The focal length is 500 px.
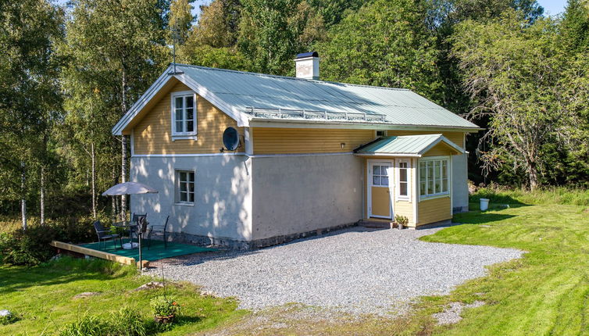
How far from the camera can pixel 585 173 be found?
30.3 metres

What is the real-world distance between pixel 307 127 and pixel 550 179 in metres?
22.3

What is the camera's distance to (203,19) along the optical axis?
43.6 meters

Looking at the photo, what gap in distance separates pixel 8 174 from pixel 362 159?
12628 mm

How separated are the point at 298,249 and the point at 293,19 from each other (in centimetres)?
2883

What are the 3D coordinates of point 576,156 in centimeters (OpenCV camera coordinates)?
(1612, -65, 2844)

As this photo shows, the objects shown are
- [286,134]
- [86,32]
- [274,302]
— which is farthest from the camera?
[86,32]

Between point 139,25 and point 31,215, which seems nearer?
point 139,25

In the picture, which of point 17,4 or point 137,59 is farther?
point 137,59

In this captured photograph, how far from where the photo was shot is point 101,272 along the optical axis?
1249 cm

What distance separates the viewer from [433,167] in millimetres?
17750

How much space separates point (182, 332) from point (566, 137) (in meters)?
25.0

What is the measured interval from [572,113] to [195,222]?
67.8 ft

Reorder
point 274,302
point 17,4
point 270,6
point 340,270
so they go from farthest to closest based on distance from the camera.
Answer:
1. point 270,6
2. point 17,4
3. point 340,270
4. point 274,302

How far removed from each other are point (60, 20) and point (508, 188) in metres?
26.2

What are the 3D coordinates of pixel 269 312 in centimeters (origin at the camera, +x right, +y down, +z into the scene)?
(-43, 247, 851)

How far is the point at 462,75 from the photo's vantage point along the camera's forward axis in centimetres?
3394

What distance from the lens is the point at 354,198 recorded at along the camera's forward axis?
1791cm

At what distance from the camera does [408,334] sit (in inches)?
282

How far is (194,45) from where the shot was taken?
40.2 metres

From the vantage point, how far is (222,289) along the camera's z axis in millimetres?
10172

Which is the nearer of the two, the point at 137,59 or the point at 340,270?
the point at 340,270

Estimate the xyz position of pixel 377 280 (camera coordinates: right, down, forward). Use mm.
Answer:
(1759, 2370, 10500)
